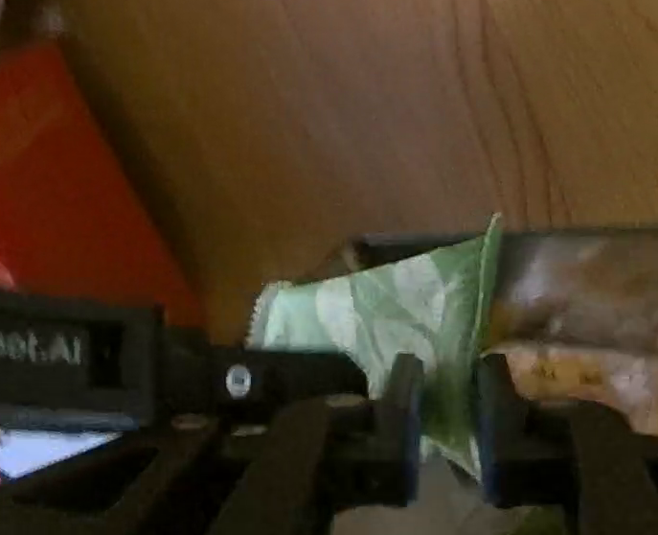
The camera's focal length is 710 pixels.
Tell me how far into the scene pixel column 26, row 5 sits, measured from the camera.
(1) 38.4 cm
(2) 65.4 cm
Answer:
1
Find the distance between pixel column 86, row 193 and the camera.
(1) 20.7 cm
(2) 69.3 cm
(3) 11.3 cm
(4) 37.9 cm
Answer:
4
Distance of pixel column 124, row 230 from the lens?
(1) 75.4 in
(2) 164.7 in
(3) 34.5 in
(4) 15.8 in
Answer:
4
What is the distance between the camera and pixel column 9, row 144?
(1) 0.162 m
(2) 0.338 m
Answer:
2
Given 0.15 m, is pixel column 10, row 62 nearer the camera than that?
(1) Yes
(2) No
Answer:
2
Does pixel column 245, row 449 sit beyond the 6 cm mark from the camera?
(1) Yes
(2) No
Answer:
1
